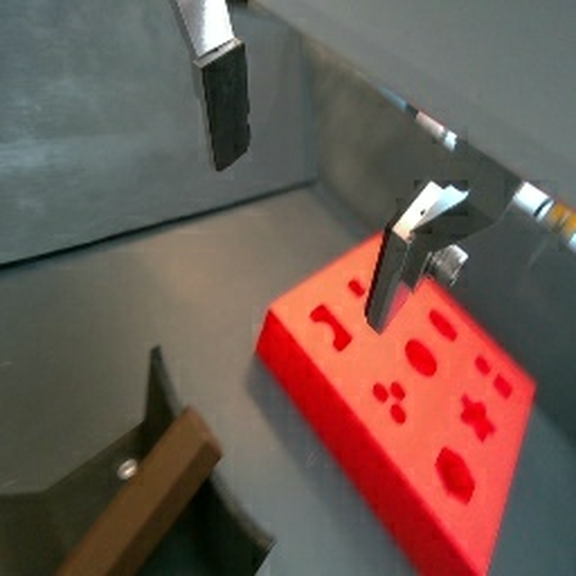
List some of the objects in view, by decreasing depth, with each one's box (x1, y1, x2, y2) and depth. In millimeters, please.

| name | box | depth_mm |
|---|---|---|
| red shape sorting block | [256, 236, 536, 574] | 319 |
| black curved holder | [0, 349, 274, 576] | 227 |
| brown wooden block | [56, 407, 223, 576] | 186 |

